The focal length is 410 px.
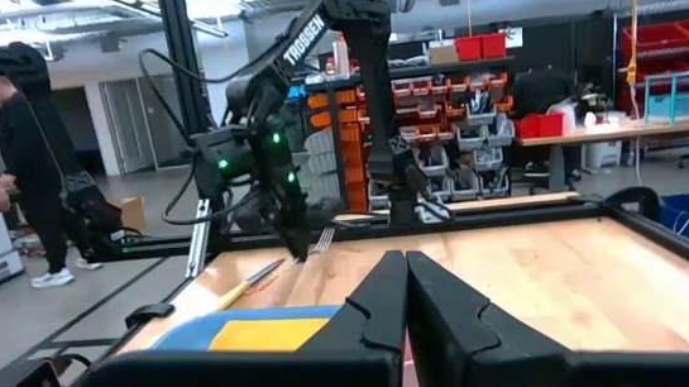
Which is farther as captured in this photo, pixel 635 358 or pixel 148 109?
pixel 148 109

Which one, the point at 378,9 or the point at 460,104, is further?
the point at 460,104

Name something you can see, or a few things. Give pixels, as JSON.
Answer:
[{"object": "tines", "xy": [324, 235]}, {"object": "person", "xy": [6, 132]}]

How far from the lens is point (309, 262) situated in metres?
0.69

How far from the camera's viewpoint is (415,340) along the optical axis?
0.09m

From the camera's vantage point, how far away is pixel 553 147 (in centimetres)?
274.5

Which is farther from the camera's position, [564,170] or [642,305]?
[564,170]

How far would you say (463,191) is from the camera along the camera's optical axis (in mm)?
2490

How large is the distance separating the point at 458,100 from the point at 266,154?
208.8 cm

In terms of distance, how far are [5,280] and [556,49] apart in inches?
205.34

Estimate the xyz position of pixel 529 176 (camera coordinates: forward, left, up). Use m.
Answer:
(2.898, -1.344, 0.124)

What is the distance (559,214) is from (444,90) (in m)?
1.77

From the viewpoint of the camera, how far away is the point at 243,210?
54.0 cm

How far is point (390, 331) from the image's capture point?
0.205 feet

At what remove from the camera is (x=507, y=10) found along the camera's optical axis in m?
4.57

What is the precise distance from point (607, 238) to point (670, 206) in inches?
110.52

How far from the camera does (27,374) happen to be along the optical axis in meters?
0.38

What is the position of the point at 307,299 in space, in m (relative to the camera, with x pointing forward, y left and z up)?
(0.562, 0.049, -0.145)
